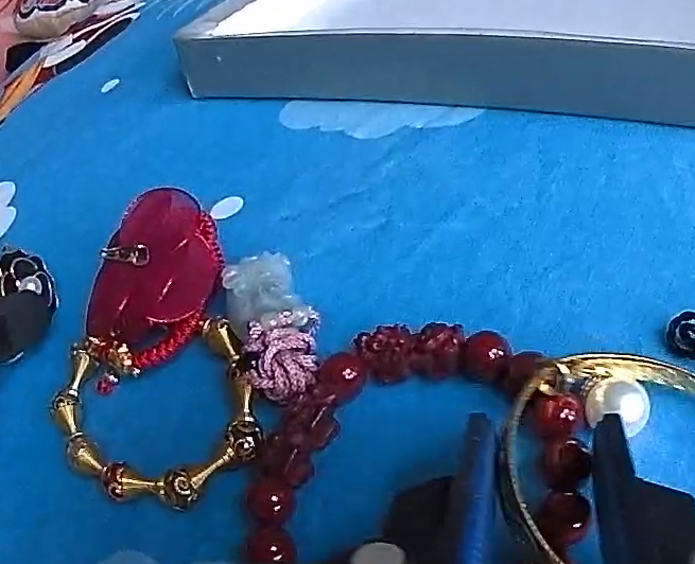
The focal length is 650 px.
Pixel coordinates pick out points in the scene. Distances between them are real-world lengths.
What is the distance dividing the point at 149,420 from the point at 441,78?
0.15 m

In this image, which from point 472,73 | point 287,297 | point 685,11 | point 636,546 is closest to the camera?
point 636,546

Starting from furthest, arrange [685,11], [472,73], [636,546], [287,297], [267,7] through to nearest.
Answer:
[267,7], [685,11], [472,73], [287,297], [636,546]

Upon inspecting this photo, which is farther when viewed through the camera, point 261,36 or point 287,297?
point 261,36

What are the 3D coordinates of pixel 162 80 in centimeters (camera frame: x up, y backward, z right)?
(10.9, -34.6, -10.8)

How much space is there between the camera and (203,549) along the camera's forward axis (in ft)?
0.47

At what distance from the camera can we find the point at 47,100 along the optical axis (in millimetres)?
397

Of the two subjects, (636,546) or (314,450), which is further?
(314,450)

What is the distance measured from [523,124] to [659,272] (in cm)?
8.6

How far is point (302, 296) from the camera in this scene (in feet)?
0.63

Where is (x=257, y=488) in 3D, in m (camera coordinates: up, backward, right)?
(-0.045, -0.139, -0.022)

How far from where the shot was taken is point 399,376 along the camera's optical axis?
15.5 centimetres

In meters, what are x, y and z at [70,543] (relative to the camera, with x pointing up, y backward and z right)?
(-0.067, -0.154, -0.078)

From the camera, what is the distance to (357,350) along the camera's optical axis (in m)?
0.16

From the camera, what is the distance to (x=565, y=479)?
0.12 meters

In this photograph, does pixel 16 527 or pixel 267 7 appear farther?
pixel 267 7

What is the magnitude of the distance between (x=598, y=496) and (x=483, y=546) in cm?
2.4

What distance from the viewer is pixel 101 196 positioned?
273 millimetres

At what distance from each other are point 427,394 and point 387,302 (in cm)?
3.4

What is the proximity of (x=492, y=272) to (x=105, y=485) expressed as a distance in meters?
0.12

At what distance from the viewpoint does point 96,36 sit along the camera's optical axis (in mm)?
459

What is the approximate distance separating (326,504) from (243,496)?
21mm

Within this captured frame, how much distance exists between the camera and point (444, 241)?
0.19 meters
